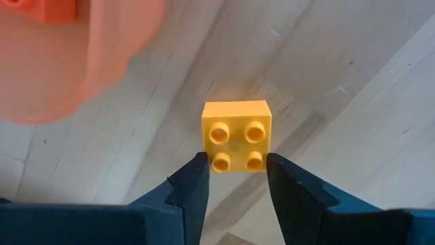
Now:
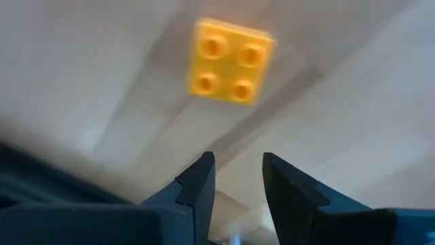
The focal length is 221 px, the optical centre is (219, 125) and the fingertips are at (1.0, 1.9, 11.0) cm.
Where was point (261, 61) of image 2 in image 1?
[266, 135]
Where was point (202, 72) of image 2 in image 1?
[217, 155]
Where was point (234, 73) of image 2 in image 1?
[244, 148]
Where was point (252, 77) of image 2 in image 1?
[261, 148]
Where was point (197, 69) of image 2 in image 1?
[212, 152]
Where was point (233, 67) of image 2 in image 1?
[242, 145]
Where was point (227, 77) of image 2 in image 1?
[238, 154]
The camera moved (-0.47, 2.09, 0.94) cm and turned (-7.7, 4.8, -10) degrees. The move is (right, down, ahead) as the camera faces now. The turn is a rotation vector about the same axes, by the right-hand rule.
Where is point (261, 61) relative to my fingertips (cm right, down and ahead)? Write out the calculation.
In image 1: (266, 135)
Lens distortion: small
Corrected for the turn = (266, 135) rotated by (7.7, -4.8, 10) degrees = (247, 112)
Parallax in y = 112 − 61 = 51 px
Pixels from centre = 112 − 125 = -13 px
Depth = (focal length × move down − pixels from centre × move ahead) / parallax = (221 × 2.09 − (-13) × 0.94) / 51 = (461.89 − (-12.22)) / 51 = 474.11 / 51 = 9.3 cm
Right of the camera = (x − centre x) × depth / focal length = (261 − 219) × 9.3 / 221 = 1.8 cm
Down from the camera = (y − centre y) × depth / focal length = (61 − 125) × 9.3 / 221 = -2.7 cm
From the fingertips = (right, down, depth) − fingertips = (1.8, -2.7, 9.3) − (1.0, 1.9, 11.0) = (0.8, -4.6, -1.7) cm
If I closed now, would that point be between the fingertips? no
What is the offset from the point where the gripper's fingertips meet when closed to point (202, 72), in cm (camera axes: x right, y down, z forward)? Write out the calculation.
In image 1: (217, 155)
Lens distortion: small
Corrected for the turn = (217, 155) rotated by (7.7, -4.8, 10) degrees = (196, 123)
Parallax in y = 123 − 72 = 51 px
Pixels from centre = 123 − 125 = -2 px
Depth = (focal length × move down − pixels from centre × move ahead) / parallax = (221 × 2.09 − (-2) × 0.94) / 51 = (461.89 − (-1.88)) / 51 = 463.77 / 51 = 9.1 cm
Right of the camera = (x − centre x) × depth / focal length = (202 − 219) × 9.1 / 221 = -0.7 cm
Down from the camera = (y − centre y) × depth / focal length = (72 − 125) × 9.1 / 221 = -2.2 cm
From the fingertips = (right, down, depth) − fingertips = (-0.7, -2.2, 9.1) − (1.0, 1.9, 11.0) = (-1.7, -4.1, -1.9) cm
If I closed now, would that point be between the fingertips? no
